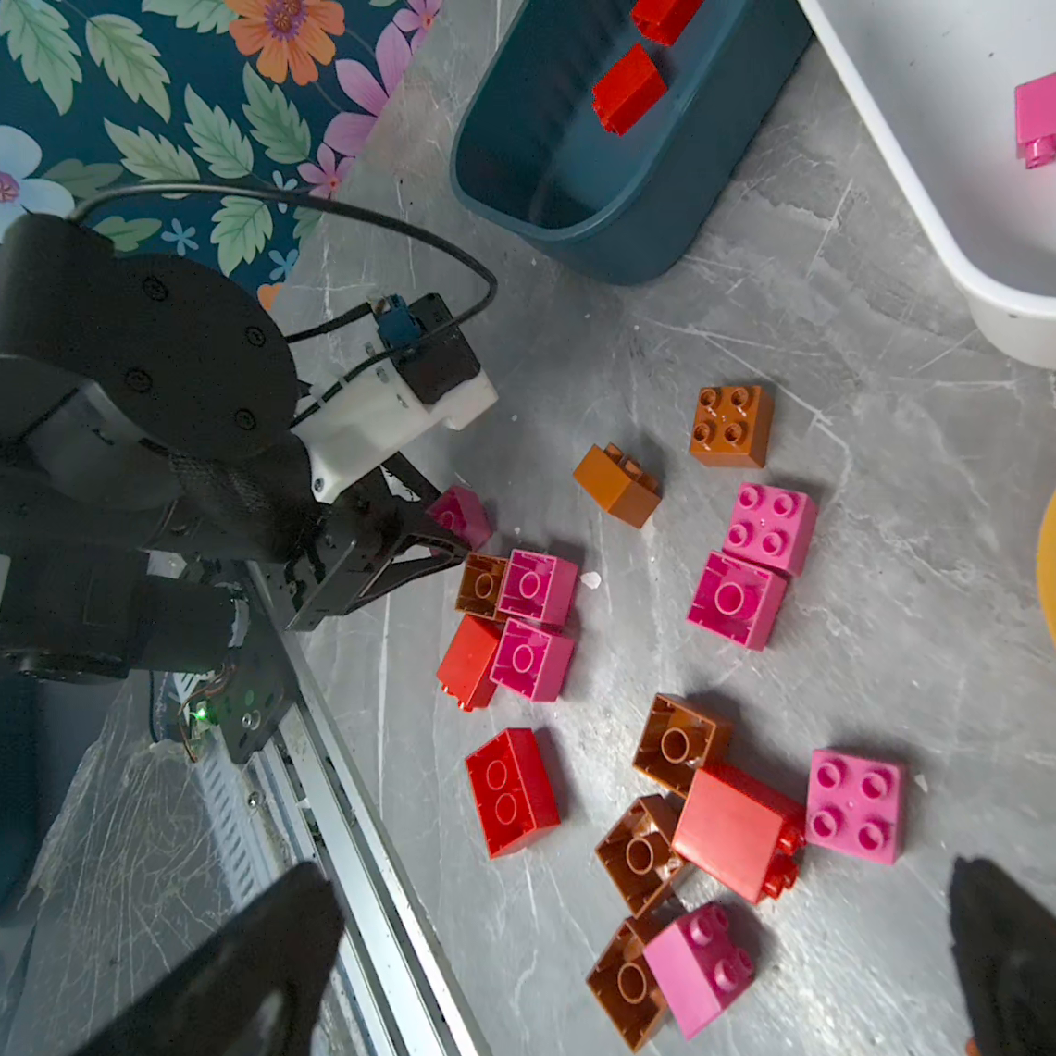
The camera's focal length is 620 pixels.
<question>Which object has the greater depth, the pink brick @ (852, 788) or the red lego @ (514, 792)?</question>
<answer>the red lego</answer>
<question>Check whether the width of the red lego @ (514, 792) is under 7cm.</question>
<answer>yes</answer>
